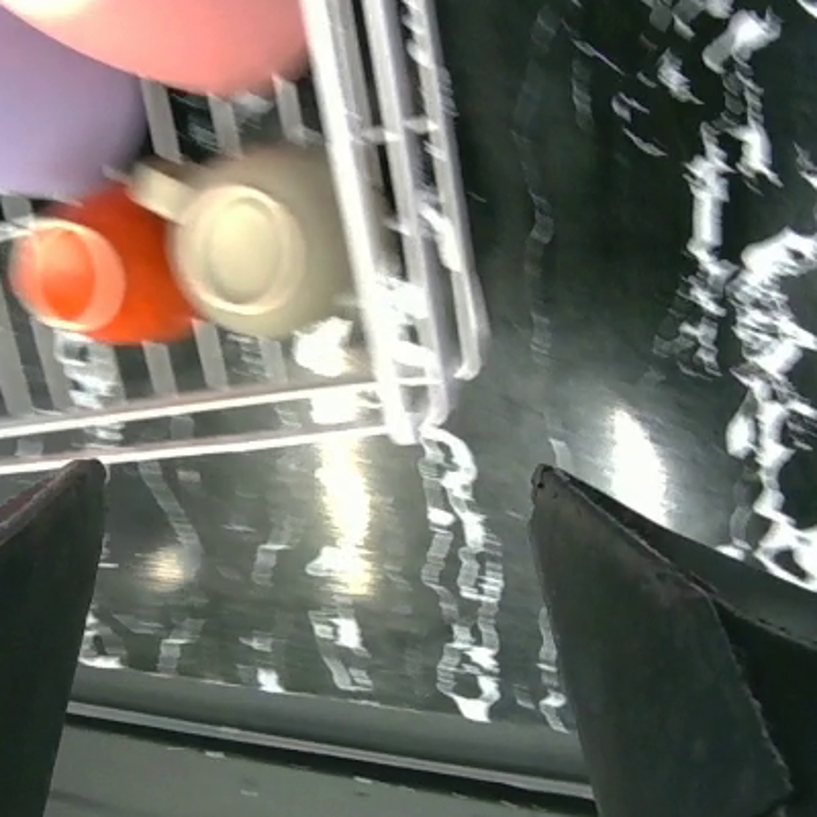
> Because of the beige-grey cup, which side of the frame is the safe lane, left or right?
right
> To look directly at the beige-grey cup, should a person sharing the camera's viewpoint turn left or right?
left
